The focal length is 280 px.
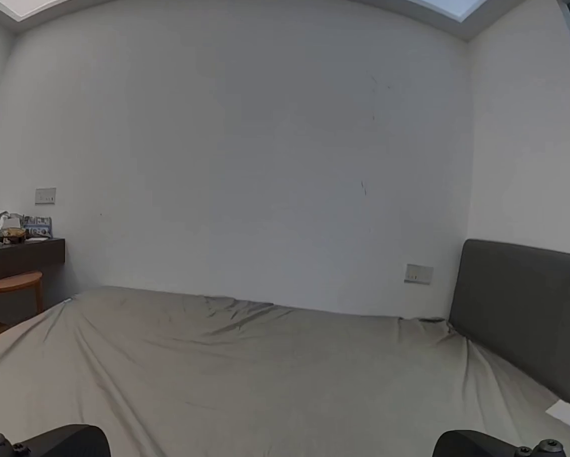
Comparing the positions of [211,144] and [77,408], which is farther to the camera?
[211,144]

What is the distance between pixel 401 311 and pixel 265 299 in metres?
0.755

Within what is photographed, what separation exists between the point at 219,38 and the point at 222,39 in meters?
0.024

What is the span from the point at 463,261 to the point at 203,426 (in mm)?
1523

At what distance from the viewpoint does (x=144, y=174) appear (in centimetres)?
136.7

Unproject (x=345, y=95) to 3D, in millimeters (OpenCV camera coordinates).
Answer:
(318, -722, 1429)

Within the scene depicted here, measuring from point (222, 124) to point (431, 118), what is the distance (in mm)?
1151

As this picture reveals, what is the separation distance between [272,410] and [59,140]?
1.816 metres

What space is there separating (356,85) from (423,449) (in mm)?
1597

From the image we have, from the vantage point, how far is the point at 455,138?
4.827 ft

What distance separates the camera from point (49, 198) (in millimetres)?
1325

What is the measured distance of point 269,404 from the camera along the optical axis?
569mm

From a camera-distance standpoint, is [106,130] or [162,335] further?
[106,130]

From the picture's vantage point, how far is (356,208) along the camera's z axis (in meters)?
1.438

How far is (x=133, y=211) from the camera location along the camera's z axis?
1.366m

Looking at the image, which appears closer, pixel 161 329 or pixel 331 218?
pixel 161 329

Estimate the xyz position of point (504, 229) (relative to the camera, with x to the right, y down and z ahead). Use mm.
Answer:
(1092, -54, 1168)

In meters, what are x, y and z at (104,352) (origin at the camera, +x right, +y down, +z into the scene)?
(-0.534, 0.341, 0.669)

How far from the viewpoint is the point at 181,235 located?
1.383 m

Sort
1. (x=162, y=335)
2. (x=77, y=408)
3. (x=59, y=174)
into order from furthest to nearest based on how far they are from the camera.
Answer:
(x=59, y=174) → (x=162, y=335) → (x=77, y=408)

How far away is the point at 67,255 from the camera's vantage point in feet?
4.392

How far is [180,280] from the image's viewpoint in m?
1.383

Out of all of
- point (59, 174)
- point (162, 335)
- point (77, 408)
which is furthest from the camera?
point (59, 174)
